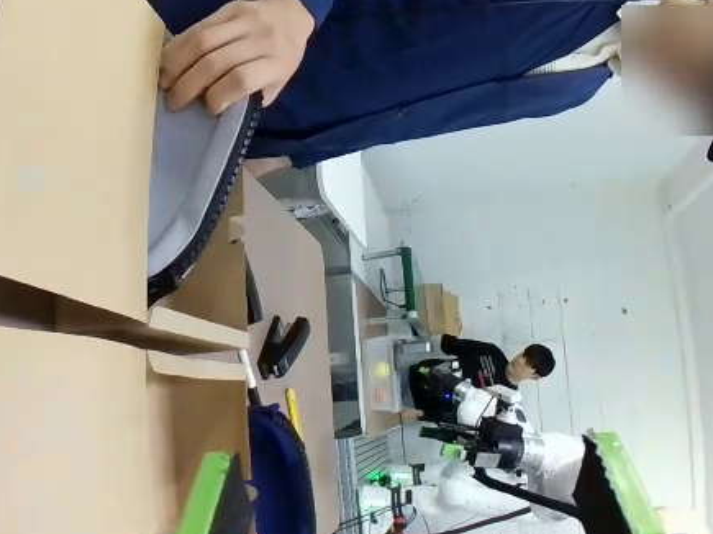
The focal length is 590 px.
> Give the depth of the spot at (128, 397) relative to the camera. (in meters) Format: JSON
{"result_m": 0.339}
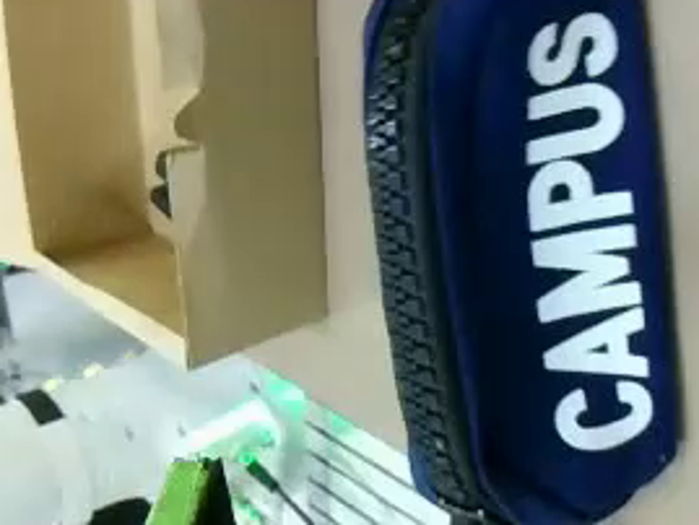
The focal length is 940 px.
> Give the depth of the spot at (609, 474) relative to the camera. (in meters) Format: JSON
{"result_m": 0.322}
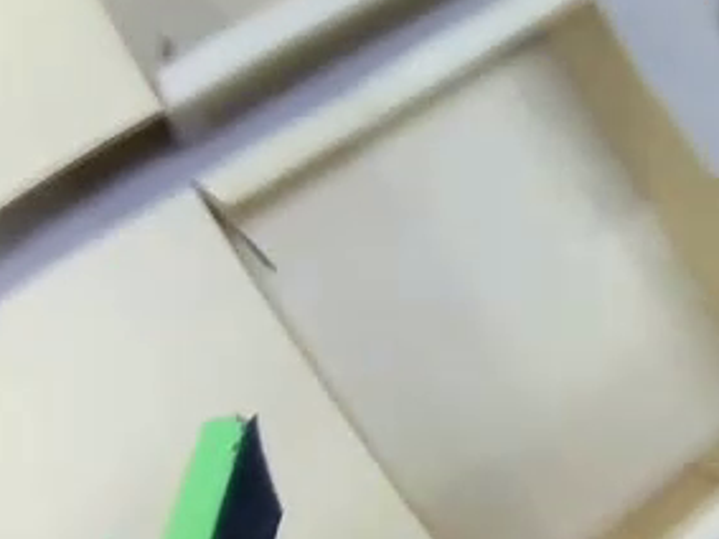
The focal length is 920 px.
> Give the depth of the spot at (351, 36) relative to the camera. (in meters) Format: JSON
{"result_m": 0.413}
